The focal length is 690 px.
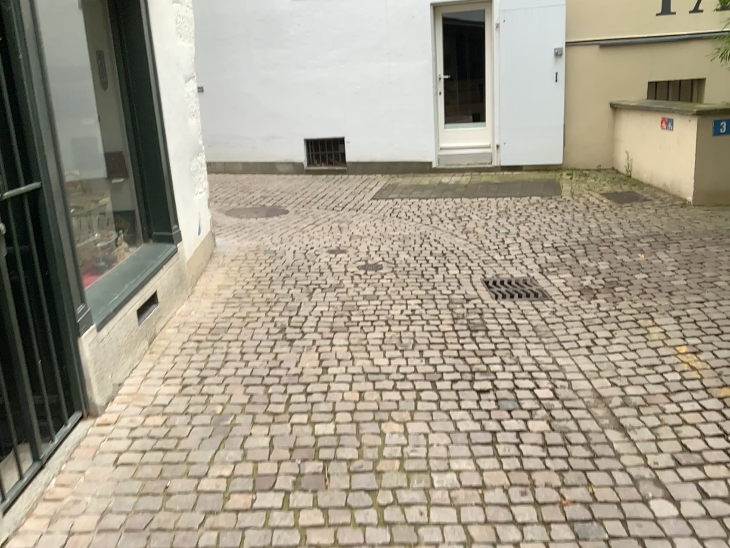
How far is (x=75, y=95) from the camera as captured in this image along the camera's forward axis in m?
4.42

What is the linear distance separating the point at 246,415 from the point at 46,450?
83cm

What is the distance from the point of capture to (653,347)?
3718 millimetres

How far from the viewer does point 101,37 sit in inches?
172

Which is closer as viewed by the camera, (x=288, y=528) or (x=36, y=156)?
(x=288, y=528)

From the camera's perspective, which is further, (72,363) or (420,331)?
(420,331)

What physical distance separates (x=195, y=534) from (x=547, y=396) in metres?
1.73

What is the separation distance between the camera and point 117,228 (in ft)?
15.3

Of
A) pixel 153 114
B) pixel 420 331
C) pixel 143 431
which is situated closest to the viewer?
pixel 143 431

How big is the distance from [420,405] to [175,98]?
281 cm

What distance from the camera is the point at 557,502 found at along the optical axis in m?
2.44

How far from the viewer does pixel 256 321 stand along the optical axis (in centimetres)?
435

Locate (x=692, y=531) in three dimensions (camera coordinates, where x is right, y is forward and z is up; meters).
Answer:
(1.07, 2.28, -0.84)

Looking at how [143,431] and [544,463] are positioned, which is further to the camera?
[143,431]

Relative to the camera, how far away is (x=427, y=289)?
193 inches

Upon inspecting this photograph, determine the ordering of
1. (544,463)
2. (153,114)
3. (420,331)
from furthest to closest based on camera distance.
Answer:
(153,114), (420,331), (544,463)

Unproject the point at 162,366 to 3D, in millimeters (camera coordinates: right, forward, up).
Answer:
(-1075, 3657, -493)

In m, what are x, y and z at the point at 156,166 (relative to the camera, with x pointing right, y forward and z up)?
(-1.40, 4.59, 0.72)

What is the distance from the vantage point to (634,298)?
4523 mm

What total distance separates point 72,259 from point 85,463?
89cm

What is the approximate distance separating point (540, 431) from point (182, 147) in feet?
10.3

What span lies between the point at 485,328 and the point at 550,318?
44 centimetres

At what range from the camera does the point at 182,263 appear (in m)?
4.73
